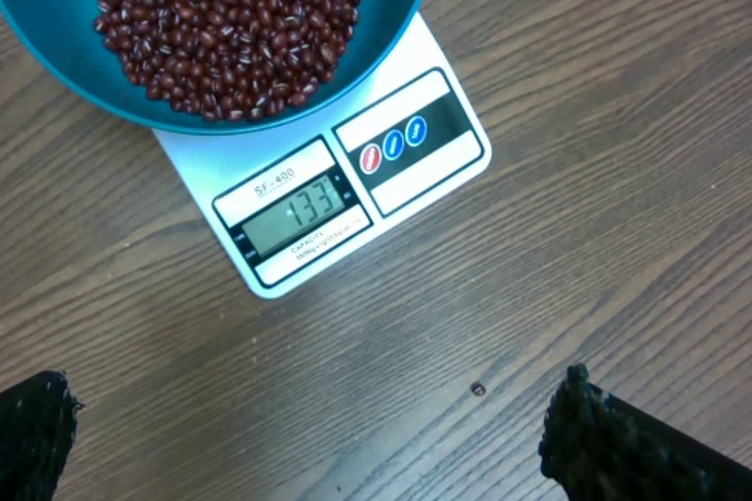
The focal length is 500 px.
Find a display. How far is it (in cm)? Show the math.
Location: (315, 202)
Edges: (251, 240), (336, 191)
Size in pixels = sqrt((336 - 251)**2 + (240 - 191)**2) = 98 px
Actual size ~ 5.2 cm
Depth = focal length * actual size / size in pixels = 500 * 5.2 / 98 = 26.5 cm
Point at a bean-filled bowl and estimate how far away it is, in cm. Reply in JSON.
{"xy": [210, 39], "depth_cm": 21.9}
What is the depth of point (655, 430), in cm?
7.1
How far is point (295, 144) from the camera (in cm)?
26.0
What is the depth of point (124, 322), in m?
0.275
